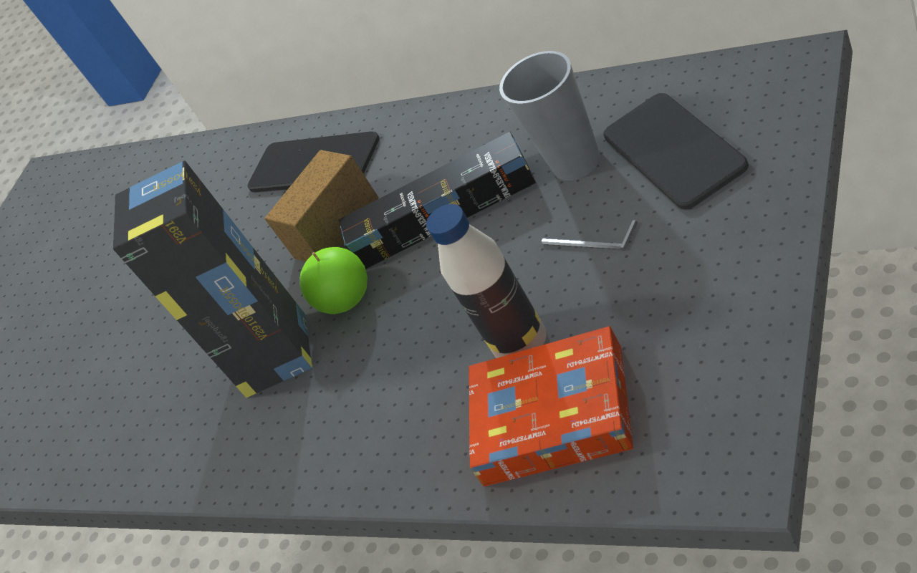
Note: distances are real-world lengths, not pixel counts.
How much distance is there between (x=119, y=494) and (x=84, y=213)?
0.455m

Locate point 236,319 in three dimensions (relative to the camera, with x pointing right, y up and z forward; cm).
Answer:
(-19.0, -2.9, 107.1)

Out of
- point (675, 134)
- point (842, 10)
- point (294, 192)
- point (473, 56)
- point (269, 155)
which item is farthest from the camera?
point (473, 56)

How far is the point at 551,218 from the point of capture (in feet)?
3.687

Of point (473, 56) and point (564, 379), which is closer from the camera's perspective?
point (564, 379)

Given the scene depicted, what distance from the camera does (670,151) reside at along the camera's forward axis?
1104 mm

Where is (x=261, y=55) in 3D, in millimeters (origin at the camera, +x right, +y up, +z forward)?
(-279, 328, 1777)

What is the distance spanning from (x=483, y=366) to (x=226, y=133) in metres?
0.583

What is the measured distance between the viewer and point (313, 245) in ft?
3.917

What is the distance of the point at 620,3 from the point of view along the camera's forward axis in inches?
60.68

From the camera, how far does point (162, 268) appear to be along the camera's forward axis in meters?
1.020

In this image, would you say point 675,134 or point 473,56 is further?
point 473,56

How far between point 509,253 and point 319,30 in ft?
2.341

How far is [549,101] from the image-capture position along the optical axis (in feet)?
3.508

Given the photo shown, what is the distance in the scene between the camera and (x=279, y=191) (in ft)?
4.354

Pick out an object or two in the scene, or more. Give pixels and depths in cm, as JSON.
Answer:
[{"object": "bottle", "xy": [484, 283], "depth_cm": 96.1}]

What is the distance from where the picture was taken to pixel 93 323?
51.63 inches

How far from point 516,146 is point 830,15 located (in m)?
0.538
